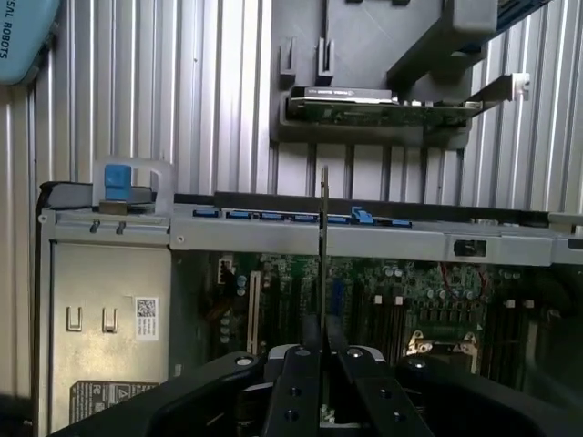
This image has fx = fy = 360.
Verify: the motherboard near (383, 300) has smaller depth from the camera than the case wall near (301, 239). No.
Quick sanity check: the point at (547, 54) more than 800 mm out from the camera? No.
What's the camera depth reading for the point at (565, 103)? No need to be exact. Approximately 384 mm.
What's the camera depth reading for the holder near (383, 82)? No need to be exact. I'd say 361 mm.
